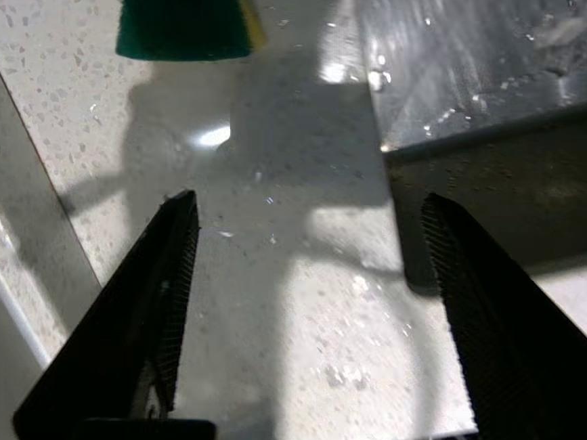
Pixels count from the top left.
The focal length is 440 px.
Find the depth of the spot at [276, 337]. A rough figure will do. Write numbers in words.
two hundred sixty-five millimetres
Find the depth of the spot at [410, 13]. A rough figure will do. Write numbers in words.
four hundred one millimetres
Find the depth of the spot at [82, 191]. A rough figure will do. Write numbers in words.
two hundred thirty-nine millimetres
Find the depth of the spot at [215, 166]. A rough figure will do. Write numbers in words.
two hundred thirty-four millimetres
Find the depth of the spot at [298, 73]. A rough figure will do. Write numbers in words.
two hundred sixteen millimetres
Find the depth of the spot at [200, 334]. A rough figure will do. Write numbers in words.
two hundred sixty-four millimetres
